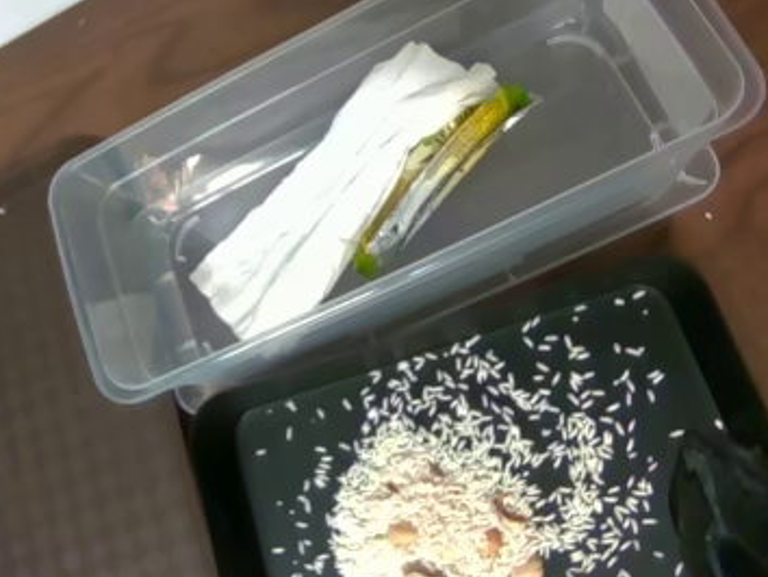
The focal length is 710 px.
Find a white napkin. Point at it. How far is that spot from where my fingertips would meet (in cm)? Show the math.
Where the fingertips would meet: at (313, 485), depth ~ 9.5 cm
White napkin: at (265, 276), depth ~ 40.7 cm
Ahead = object depth - fingertip depth = 40.7 - 9.5 = 31.2 cm
Right of the fingertips ~ -2.8 cm
Down from the fingertips ~ -0.6 cm
Distance = sqrt(ahead**2 + right**2 + down**2) = sqrt(31.2**2 + (-2.8)**2 + (-0.6)**2) = 31.3 cm
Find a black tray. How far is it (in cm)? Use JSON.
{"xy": [671, 319], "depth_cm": 35.6}
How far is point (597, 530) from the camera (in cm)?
34.3
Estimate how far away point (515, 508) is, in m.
0.355
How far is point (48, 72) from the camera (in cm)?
52.1
